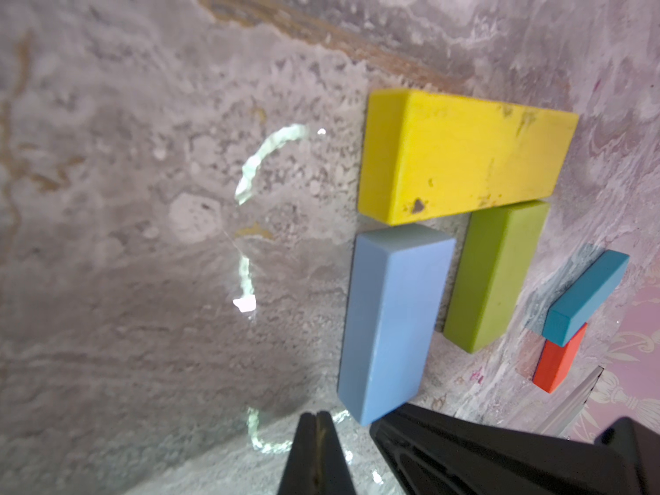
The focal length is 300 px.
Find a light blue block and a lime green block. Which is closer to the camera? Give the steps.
Light blue block: at (402, 256), depth ~ 8.0 cm
Lime green block: at (504, 228), depth ~ 10.7 cm
Compare the depths: 8.0 < 10.7
Answer: light blue block
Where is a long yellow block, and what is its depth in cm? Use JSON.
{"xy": [457, 154], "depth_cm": 7.8}
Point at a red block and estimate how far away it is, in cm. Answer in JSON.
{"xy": [557, 356], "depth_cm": 24.1}
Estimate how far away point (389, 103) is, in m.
0.068
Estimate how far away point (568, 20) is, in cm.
10.7
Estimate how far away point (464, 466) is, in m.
0.099
